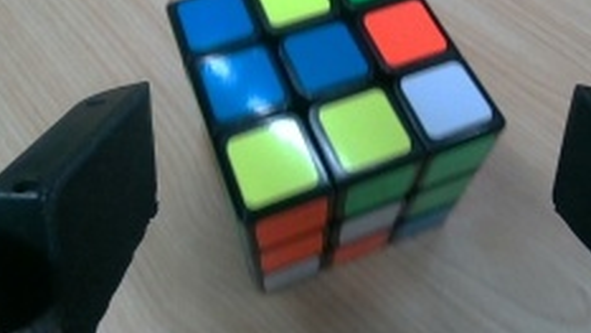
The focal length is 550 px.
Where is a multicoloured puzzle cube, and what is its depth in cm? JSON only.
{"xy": [356, 120], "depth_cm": 10.7}
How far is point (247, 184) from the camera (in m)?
0.10
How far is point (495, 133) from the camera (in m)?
0.11
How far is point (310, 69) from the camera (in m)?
0.11
